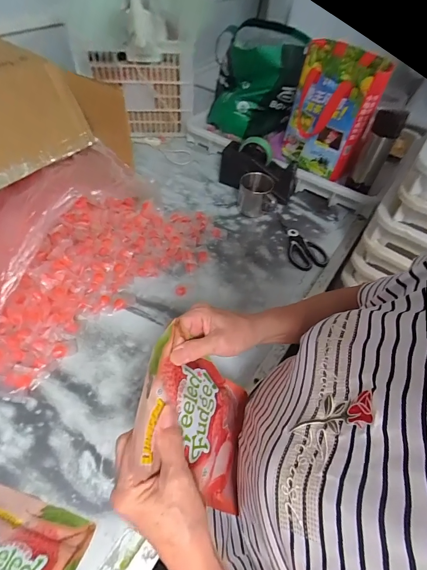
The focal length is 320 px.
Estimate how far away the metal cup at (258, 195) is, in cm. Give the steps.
Opposite edges: (256, 172), (256, 217)
Real size ≈ 11.6 cm
Size in pixels = 217 − 172 = 45 px
Depth = focal length × real size / size in pixels = 320 × 11.6 / 45 = 82.5 cm
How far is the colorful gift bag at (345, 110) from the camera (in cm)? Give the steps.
Opposite edges: (356, 46), (306, 171)
Real size ≈ 32.8 cm
Size in pixels = √((356 − 306)² + (171 − 46)²) = 135 px
Depth = focal length × real size / size in pixels = 320 × 32.8 / 135 = 77.7 cm
